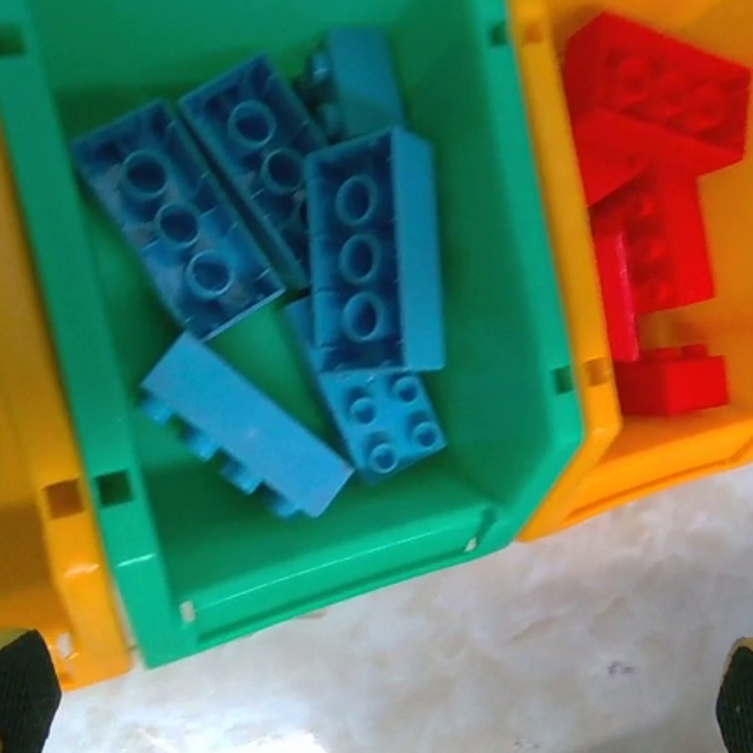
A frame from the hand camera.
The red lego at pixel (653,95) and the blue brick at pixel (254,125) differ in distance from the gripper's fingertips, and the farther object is the red lego.
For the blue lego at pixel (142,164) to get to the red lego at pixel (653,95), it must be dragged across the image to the right.
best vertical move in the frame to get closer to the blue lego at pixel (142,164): up
